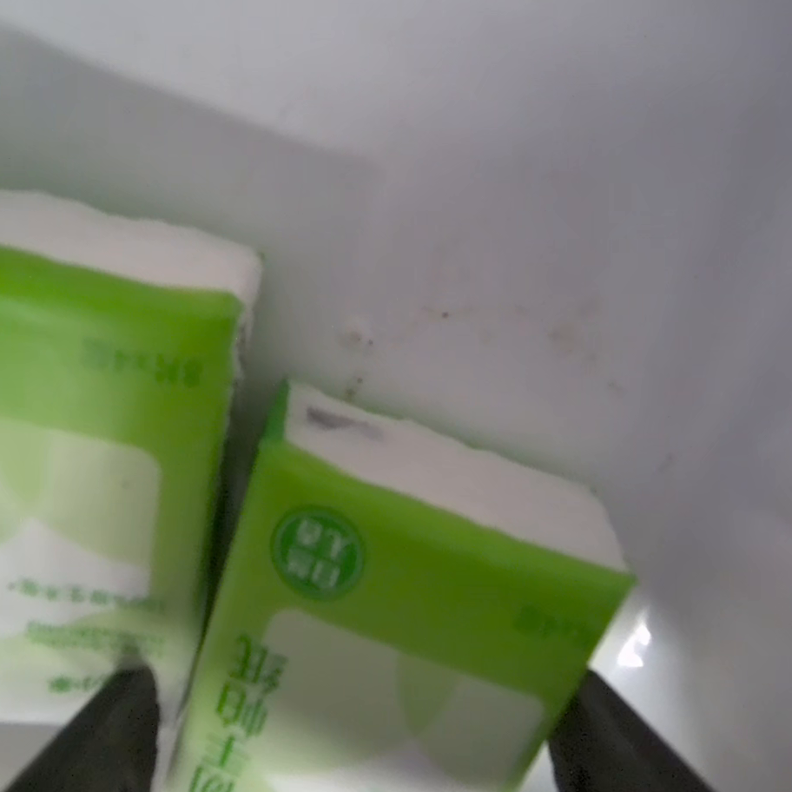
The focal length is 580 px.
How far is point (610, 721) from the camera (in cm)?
8.0
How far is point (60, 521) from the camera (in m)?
0.080
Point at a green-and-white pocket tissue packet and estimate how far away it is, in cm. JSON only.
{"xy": [16, 333], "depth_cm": 7.1}
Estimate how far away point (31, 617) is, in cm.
8.5
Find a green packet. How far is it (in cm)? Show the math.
Pixel: (427, 582)
Edge pixels: (212, 616), (549, 730)
Span in the image = sqrt((549 - 212)**2 + (730 - 616)**2) = 356 px
Physical span ~ 5.0 cm
Depth = focal length * physical span / span in the image = 580 * 5.0 / 356 = 8.1 cm
